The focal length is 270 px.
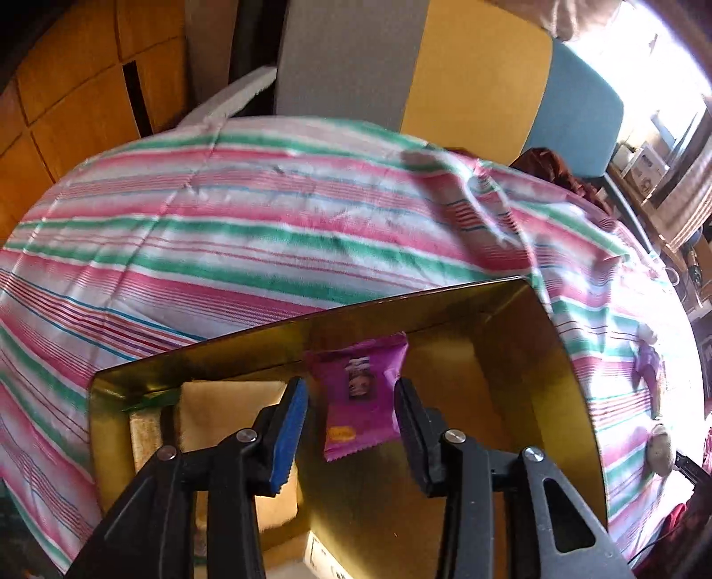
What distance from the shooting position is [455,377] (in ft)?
0.553

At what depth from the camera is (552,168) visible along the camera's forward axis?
1.322ft

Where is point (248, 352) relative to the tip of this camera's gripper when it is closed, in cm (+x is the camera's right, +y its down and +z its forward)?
(-5.2, -1.4, 0.2)

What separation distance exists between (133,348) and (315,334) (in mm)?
144

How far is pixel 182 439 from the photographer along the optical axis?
9.7 cm

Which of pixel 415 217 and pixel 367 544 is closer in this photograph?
pixel 367 544

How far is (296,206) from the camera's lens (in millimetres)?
224

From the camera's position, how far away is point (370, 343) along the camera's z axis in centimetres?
14.2

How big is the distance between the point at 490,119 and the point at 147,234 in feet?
2.717

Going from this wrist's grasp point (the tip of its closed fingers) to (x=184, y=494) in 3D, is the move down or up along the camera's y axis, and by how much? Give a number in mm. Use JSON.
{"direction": "down", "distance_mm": 17}

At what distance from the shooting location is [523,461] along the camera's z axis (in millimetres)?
60

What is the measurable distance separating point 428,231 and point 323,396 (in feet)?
0.530

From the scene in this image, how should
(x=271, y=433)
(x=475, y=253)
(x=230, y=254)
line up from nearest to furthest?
(x=271, y=433) < (x=230, y=254) < (x=475, y=253)

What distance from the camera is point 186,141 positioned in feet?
0.829

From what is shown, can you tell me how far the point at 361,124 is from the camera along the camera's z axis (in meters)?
0.272

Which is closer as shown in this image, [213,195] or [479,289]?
[479,289]

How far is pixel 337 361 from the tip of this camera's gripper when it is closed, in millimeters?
13

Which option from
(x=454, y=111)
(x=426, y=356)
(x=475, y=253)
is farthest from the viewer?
(x=454, y=111)

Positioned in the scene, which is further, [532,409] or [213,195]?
[213,195]

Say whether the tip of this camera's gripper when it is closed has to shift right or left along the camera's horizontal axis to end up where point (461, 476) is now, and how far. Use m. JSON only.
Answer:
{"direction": "right", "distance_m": 0.029}

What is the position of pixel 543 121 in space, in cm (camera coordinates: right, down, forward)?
(56.9, -55.8, 50.2)

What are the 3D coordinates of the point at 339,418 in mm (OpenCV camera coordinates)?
(-5, 53, 128)

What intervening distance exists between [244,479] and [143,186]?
0.334 meters

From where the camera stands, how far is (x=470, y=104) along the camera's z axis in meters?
0.536

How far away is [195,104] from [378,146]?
109.6 centimetres

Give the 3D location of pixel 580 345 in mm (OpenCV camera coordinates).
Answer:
(212, 32, 183)

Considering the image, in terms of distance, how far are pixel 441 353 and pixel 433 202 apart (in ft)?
0.495
